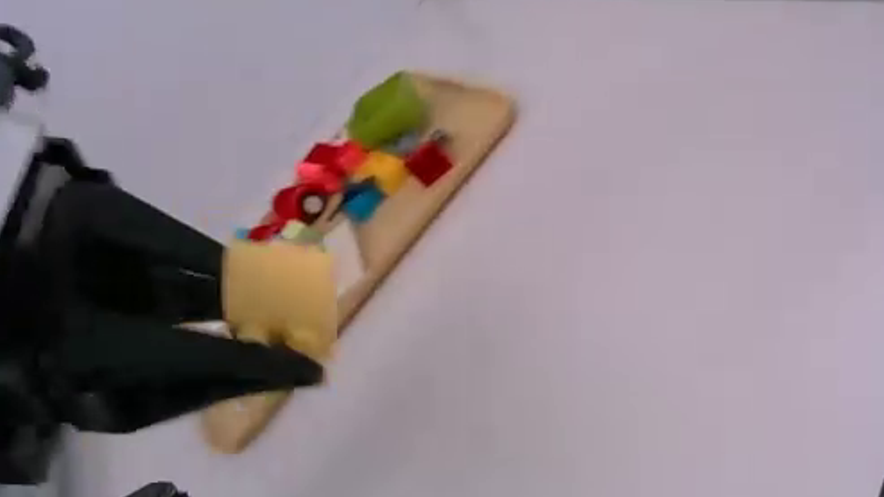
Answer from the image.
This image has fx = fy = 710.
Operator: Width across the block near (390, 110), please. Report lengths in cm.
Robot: About 7.6 cm
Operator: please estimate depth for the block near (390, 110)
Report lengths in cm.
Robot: About 65.1 cm
